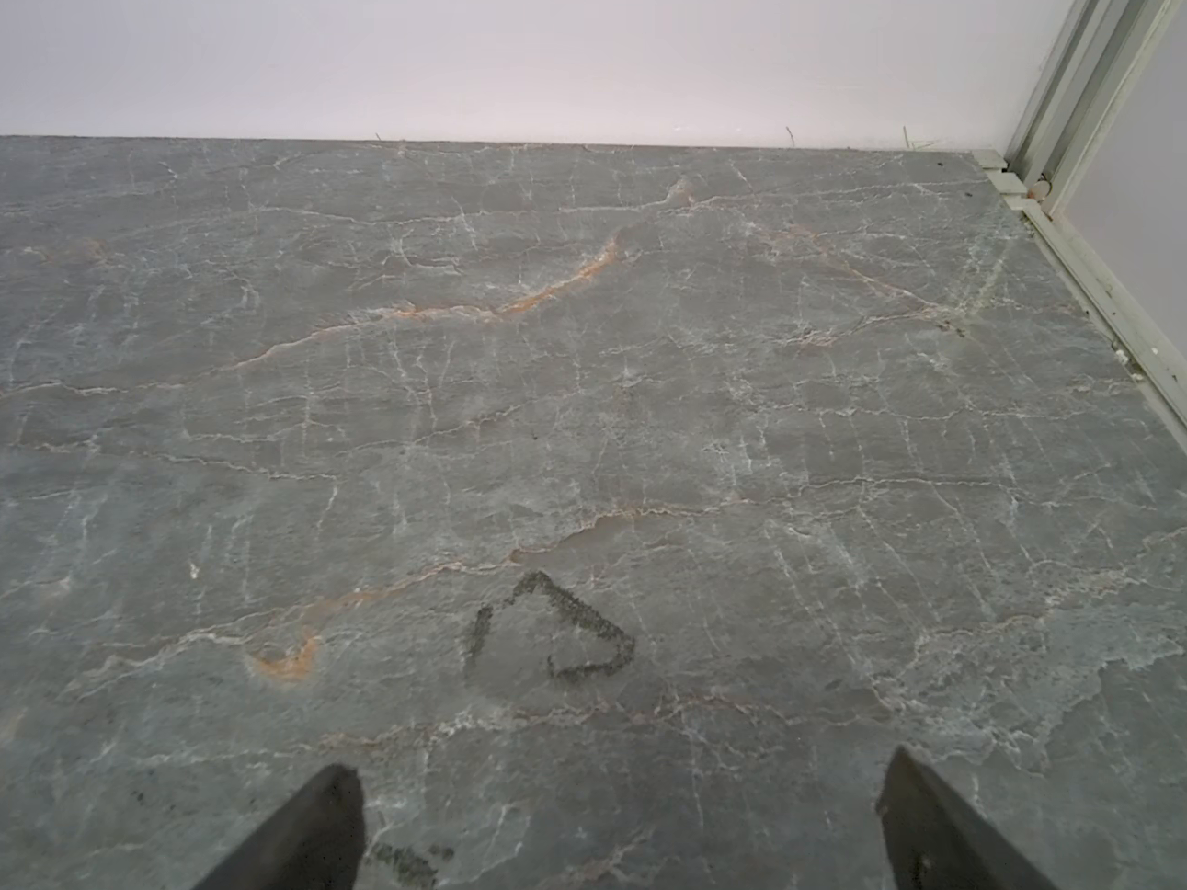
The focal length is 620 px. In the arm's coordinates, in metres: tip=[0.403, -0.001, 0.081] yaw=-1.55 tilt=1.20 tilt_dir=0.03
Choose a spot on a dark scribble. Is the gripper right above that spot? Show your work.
Dark scribble: at (552, 629)
Going straight down, the gripper lands at: (621, 884)
Error right in the picture ≈ -0.021 m
Error up in the picture ≈ 0.059 m
Picture right, in the arm's axes = (cos(yaw), sin(yaw)) = (cos(-1.55), sin(-1.55)) = (0.021, -1.000)
Picture up, in the arm's axes = (-sin(yaw), cos(yaw)) = (1.000, 0.021)
Move = error right * picture right + error up * picture up = -0.021 * (0.021, -1.000) + 0.059 * (1.000, 0.021) = (0.059, 0.022) m
Goal = tip + move = (0.403, -0.001) + (0.059, 0.022) = (0.462, 0.021) m
Length of the move = sqrt(0.059^2 + 0.022^2) = 0.063 m
Lined up (within 0.02 m)? 0.063 >= 0.02, so no
